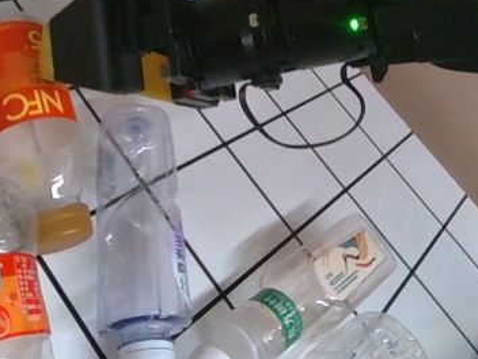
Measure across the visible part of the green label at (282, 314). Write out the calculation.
Real size ≈ 3.6 cm
Opposite edges: (264, 290), (298, 336)
Size in pixels = √((298 − 264)² + (336 − 290)²) = 57 px
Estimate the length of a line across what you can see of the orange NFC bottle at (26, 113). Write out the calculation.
Real size ≈ 15.3 cm
Opposite edges: (0, 21), (65, 247)
Size in pixels = √((65 − 0)² + (247 − 21)²) = 235 px
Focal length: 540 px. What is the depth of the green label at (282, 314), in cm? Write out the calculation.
Distance = focal length × real size / size in pixels = 540 × 3.6 / 57 = 34.1 cm
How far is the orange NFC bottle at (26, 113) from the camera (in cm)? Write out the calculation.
Distance = focal length × real size / size in pixels = 540 × 15.3 / 235 = 35.2 cm
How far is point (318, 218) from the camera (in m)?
0.50
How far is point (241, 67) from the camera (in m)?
0.31
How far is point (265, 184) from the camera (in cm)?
48.7
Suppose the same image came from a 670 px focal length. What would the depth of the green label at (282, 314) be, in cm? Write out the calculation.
Distance = focal length × real size / size in pixels = 670 × 3.6 / 57 = 42.3 cm
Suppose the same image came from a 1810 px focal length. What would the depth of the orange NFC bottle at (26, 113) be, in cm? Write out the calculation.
Distance = focal length × real size / size in pixels = 1810 × 15.3 / 235 = 117.8 cm
